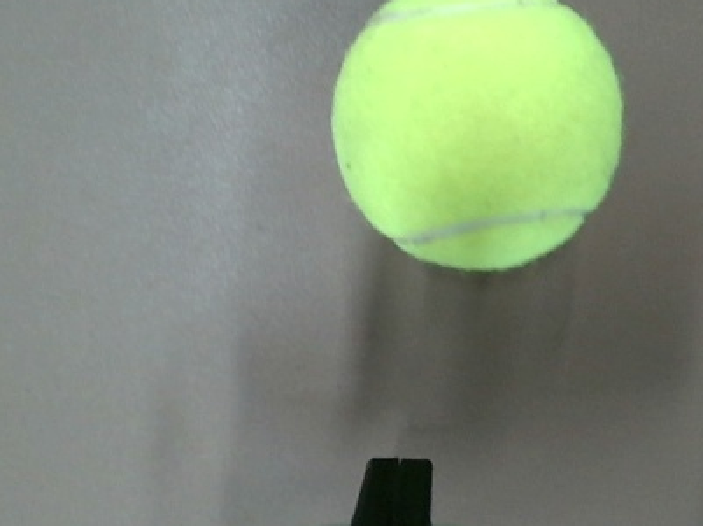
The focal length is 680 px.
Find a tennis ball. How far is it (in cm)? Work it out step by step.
Position in the image: (475, 121)
Endpoints: (360, 32), (593, 211)
Span in the image = sqrt((593 - 360)^2 + (211 - 32)^2) = 294 px
True span: about 6.0 cm
Depth = focal length * true span / span in the image = 680 * 6.0 / 294 = 13.9 cm
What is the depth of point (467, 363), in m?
0.182
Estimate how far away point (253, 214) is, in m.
0.172
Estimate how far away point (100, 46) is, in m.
0.164
